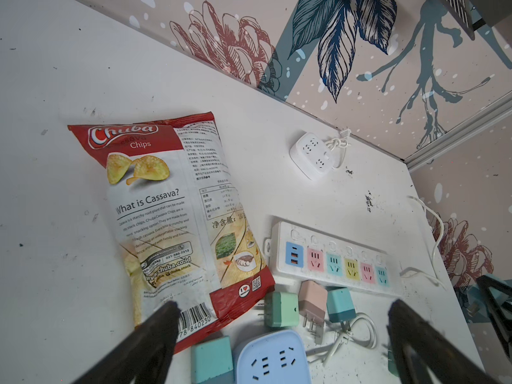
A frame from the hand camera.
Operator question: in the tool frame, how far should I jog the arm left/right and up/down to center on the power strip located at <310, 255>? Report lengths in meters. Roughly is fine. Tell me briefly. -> It's 0.05 meters right and 0.17 meters down.
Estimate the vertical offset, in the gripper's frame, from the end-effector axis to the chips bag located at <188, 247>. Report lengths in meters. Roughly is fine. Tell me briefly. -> Go 0.10 meters down.
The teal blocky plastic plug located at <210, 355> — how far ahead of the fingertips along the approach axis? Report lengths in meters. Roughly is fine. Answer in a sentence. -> The approach-axis offset between the TCP and the teal blocky plastic plug located at <210, 355> is 0.07 meters.
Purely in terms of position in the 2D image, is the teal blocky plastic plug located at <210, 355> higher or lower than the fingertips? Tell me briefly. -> The teal blocky plastic plug located at <210, 355> is lower in the 2D image.
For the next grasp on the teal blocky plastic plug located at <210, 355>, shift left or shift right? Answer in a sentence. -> The teal blocky plastic plug located at <210, 355> lies to the gripper's left.
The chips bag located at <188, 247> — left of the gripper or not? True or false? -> True
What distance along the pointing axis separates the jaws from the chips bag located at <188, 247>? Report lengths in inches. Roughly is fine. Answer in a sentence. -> Counting only the direction the gripper points, the chips bag located at <188, 247> is ahead of the jaw tips by 6 inches.
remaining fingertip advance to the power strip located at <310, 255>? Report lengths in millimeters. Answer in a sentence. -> The gripper's remaining advance to be level with the power strip located at <310, 255> is 215 millimeters.
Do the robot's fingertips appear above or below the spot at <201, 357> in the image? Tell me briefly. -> The robot's fingertips appear above the spot at <201, 357> in the image.
